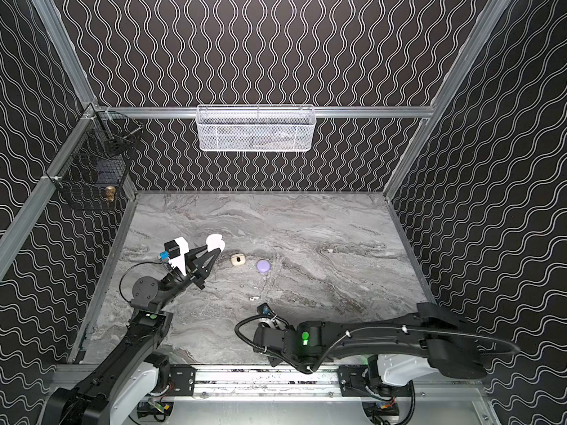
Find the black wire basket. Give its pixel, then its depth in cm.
(90, 173), 95.2 cm
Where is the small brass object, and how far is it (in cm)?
(110, 189), 83.1 cm
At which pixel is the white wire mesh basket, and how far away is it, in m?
(220, 128), 1.039 m
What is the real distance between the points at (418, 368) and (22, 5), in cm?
121.6
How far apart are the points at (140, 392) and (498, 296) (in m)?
0.909
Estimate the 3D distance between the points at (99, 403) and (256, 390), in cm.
46.0
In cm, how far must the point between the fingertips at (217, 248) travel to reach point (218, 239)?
2.3
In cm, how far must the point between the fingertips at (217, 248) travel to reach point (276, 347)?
27.5
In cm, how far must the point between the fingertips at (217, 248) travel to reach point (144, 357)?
29.2
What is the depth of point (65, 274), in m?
0.815
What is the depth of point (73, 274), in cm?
85.6
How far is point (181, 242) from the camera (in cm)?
61.5
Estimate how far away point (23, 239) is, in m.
0.619
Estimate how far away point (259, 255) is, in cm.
102.9
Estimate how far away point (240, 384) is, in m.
0.771
